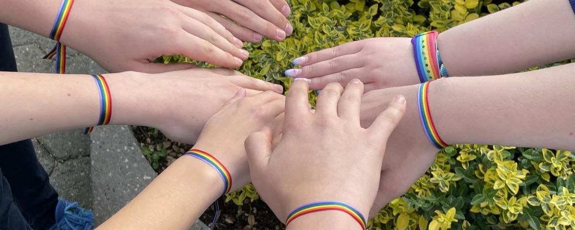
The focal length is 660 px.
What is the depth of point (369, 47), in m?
0.745
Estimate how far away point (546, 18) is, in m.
0.640
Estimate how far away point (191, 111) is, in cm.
69.0
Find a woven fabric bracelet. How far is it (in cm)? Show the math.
Location: (428, 117)
Edges: (419, 85), (437, 147)
Size in pixels = √((437 - 419)² + (147 - 85)²) = 65 px
Physical size ≈ 6.2 cm
Depth = focal length · physical size / size in pixels = 660 · 6.2 / 65 = 63.0 cm
